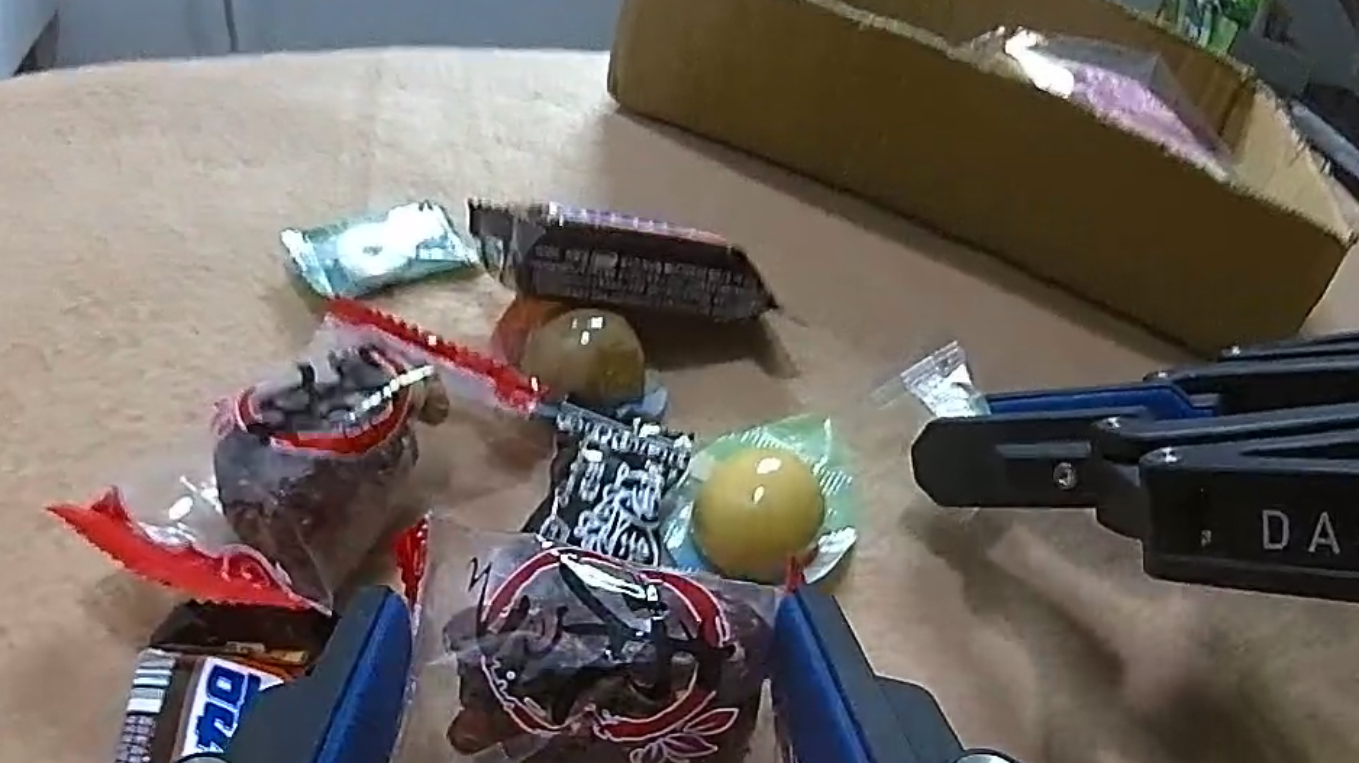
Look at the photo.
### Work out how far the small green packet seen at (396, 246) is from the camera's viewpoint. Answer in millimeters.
about 217 millimeters

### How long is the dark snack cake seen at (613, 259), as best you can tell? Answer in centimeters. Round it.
about 7 centimeters

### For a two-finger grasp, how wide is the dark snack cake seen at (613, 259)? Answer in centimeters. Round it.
about 2 centimeters

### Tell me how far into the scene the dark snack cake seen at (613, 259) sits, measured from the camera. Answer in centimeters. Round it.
about 19 centimeters

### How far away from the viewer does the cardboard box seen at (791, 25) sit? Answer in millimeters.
about 241 millimeters

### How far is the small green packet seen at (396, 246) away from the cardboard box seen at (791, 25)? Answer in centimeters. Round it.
about 13 centimeters

